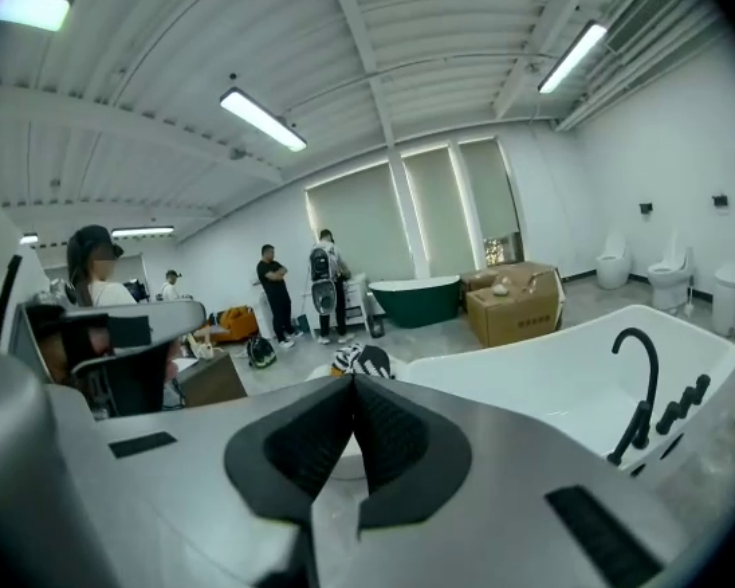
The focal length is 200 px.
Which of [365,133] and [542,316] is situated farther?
[365,133]

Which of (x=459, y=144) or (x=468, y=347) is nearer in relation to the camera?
(x=468, y=347)

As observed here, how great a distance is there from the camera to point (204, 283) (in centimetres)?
407.0

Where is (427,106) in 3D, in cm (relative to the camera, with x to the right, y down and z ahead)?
(81.1, -240.0, 194.7)

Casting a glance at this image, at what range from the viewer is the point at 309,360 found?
2409 mm

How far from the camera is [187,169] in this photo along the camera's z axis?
5.886 feet

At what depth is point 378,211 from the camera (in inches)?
121.95

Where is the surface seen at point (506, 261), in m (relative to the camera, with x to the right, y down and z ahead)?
(2.283, -0.503, 2.937)

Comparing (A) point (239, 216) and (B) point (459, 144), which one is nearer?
(B) point (459, 144)

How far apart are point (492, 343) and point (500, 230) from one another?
6.685 ft

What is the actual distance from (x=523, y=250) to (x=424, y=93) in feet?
8.77

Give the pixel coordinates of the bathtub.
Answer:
[558, 381]

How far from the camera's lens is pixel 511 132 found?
2222 millimetres

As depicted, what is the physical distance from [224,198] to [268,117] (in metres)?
2.57

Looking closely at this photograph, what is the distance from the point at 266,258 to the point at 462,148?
3.52 m

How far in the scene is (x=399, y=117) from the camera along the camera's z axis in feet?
6.96

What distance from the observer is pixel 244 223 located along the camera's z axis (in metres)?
3.46

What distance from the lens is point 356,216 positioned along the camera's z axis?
3195 mm
